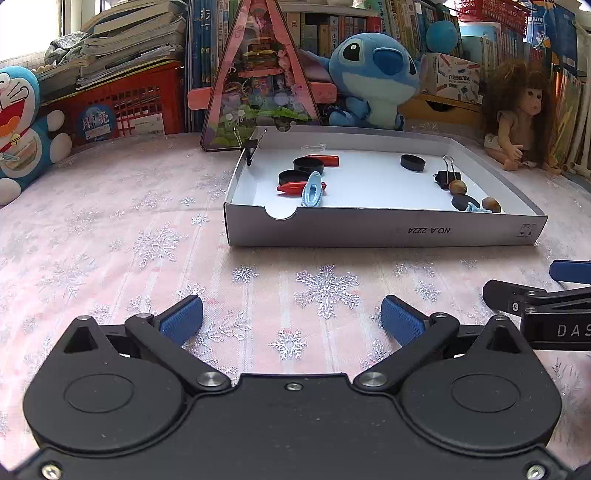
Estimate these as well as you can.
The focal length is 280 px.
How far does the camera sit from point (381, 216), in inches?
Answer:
7.3 in.
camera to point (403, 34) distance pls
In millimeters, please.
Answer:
437 mm.
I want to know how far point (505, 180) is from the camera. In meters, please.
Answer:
0.255 m.
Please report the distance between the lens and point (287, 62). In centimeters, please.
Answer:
33.8 cm.
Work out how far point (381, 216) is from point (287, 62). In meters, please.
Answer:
0.285 m.
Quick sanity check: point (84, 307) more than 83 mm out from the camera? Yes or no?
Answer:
Yes.
